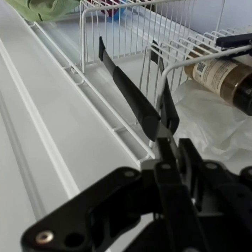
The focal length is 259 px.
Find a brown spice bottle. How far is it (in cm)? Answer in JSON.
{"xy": [231, 81], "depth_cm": 27.5}
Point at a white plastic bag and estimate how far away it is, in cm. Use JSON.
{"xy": [235, 129], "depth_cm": 29.0}
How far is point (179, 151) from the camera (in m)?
0.168
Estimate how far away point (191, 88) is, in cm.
32.6
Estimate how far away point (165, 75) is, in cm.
22.8
